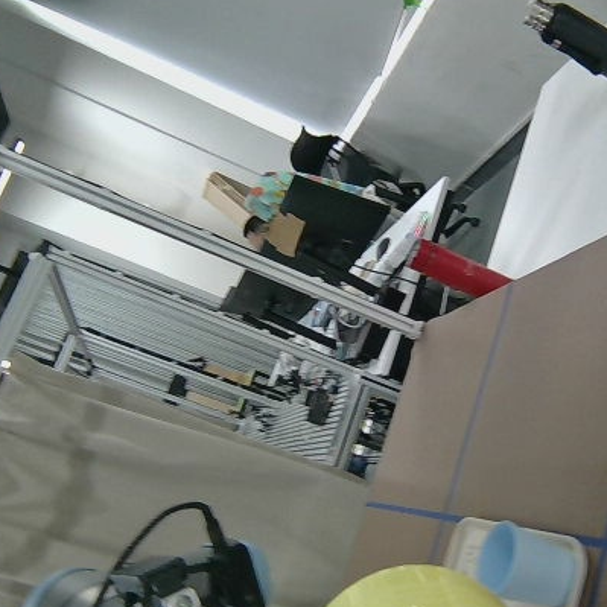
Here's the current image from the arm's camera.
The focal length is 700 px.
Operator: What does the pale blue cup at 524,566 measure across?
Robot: 2.6 in
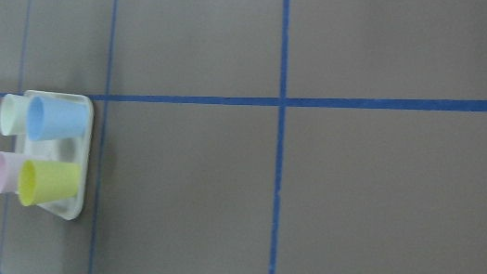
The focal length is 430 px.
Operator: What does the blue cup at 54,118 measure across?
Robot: 2.5 in
